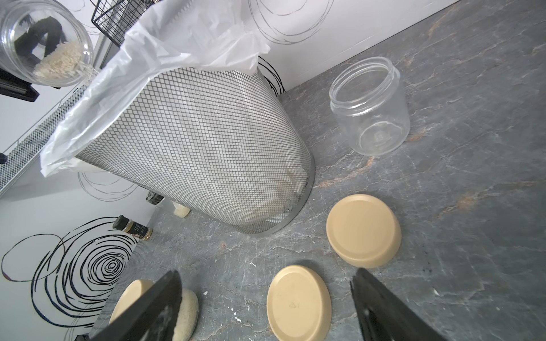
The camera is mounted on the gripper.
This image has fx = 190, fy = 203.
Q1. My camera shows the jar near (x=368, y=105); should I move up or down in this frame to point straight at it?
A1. It has to go up to point at the jar near (x=368, y=105).

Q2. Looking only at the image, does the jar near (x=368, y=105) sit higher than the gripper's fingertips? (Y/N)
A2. Y.

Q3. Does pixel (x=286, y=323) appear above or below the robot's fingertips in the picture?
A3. Pixel (x=286, y=323) appears below the robot's fingertips in the picture.

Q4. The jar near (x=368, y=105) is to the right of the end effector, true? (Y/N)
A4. Y

